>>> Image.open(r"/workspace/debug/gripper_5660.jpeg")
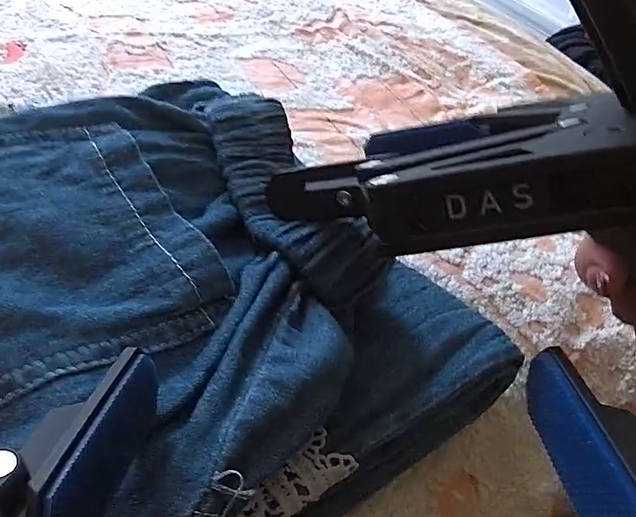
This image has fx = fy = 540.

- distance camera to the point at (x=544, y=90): 508 millimetres
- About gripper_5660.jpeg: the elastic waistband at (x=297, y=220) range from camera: 172 millimetres
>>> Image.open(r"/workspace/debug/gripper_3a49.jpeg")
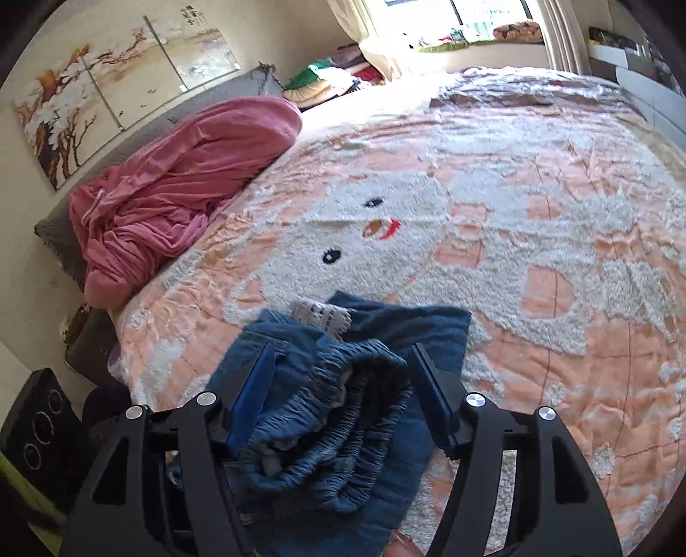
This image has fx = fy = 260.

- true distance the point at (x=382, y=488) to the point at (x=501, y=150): 471 millimetres
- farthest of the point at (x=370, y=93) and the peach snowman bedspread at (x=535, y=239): The point at (x=370, y=93)
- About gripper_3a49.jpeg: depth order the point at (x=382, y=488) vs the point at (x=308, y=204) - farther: The point at (x=308, y=204)
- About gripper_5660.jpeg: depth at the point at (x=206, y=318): 147 millimetres
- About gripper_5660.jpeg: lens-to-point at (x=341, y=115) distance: 351 millimetres
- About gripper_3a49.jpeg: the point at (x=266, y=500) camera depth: 106 millimetres
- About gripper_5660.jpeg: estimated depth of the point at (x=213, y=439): 122 millimetres
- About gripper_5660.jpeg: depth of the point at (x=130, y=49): 346 millimetres
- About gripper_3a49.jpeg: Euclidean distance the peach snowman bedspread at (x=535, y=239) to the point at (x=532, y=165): 170 millimetres
